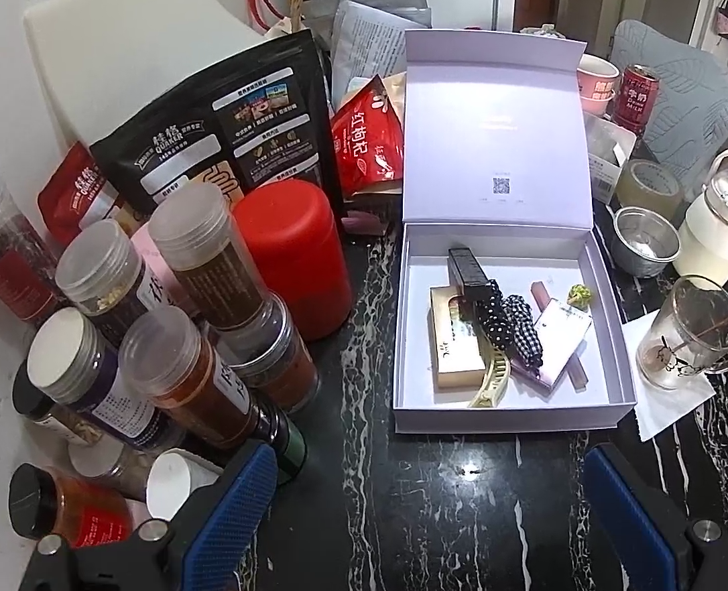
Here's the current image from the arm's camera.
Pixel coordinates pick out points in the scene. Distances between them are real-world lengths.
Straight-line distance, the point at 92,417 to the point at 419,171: 40.1 centimeters.
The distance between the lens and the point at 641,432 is 32.2 centimeters.
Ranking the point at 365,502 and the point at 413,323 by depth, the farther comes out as the point at 413,323.
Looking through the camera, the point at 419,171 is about 45.4 centimeters away.
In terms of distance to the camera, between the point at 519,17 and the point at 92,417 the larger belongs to the point at 519,17.
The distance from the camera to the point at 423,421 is 34.3 centimeters.
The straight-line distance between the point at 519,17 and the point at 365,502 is 404.4 centimeters.
